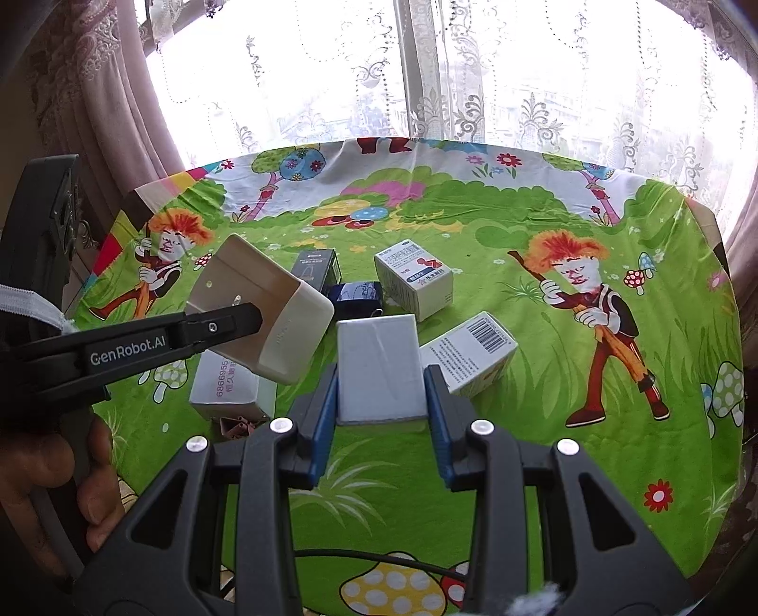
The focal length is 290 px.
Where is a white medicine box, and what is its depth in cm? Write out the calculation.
Pixel: (414, 277)
Edge pixels: (379, 252), (448, 306)
Apparent size = sqrt((448 - 379)^2 + (306 - 252)^2) = 88 px
Real size ≈ 8.0 cm
Depth = focal length * real size / apparent size = 290 * 8.0 / 88 = 26.4 cm
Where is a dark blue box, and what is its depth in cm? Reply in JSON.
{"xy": [356, 295], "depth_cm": 25.7}
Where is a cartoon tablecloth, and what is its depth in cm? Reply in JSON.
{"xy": [542, 412], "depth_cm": 18.1}
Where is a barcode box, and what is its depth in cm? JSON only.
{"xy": [473, 353], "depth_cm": 18.3}
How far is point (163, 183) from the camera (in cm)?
40.2
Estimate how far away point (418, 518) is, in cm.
14.3
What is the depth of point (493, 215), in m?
0.371
